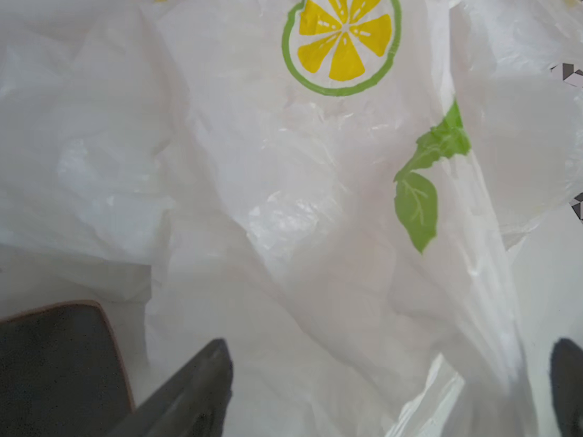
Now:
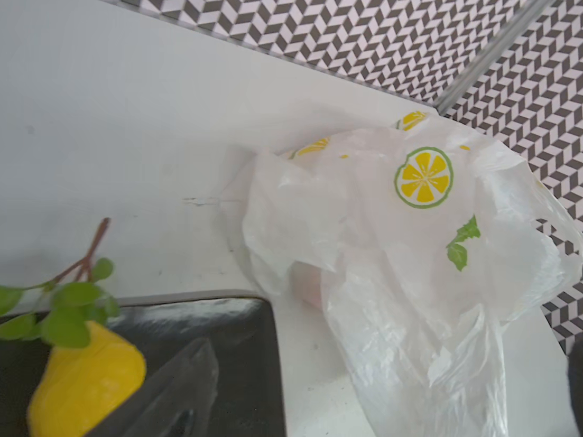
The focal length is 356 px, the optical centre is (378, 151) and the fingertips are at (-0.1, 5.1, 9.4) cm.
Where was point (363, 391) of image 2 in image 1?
out of view
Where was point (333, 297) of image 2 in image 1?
[154, 326]
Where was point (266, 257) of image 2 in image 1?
[16, 245]
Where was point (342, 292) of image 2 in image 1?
[166, 314]
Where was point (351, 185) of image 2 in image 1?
[162, 64]
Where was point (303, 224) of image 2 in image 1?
[55, 175]
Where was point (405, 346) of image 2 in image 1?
[325, 404]
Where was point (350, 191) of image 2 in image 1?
[163, 79]
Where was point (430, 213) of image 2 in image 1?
[359, 104]
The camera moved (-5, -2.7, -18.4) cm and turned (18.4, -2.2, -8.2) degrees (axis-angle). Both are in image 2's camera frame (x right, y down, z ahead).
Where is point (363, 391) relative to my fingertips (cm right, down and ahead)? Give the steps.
In image 1: out of view, so can't triangulate
Depth ≈ 26.5 cm
Right of the camera ≈ -1.2 cm
Down from the camera ≈ 16.7 cm
From the fingertips = (right, down, depth) − fingertips = (-1.2, 16.7, 26.5) − (-0.1, 5.1, 9.4) = (-1.1, 11.6, 17.1) cm
Would the fingertips close on that exact spot? no
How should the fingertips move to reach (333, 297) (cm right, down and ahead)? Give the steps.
In image 1: (154, 326)
Lens distortion: small
Corrected for the turn = (154, 326) rotated by (-18.4, 2.2, 8.2) degrees = (88, 448)
Parallax in x = 88 − 333 = -245 px
Pixels from centre = 88 − 378 = -290 px
Depth = (focal length × move right − pixels from centre × move ahead) / parallax = (356 × (-5) − (-290) × (-18.4)) / (-245) = (-1780 − 5336) / (-245) = -7116 / (-245) = 29.0 cm
Right of the camera ≈ -3.8 cm
Down from the camera ≈ 11.2 cm
From the fingertips = (right, down, depth) − fingertips = (-3.8, 11.2, 29.0) − (-0.1, 5.1, 9.4) = (-3.7, 6.1, 19.6) cm
Would the fingertips close on that exact spot? no
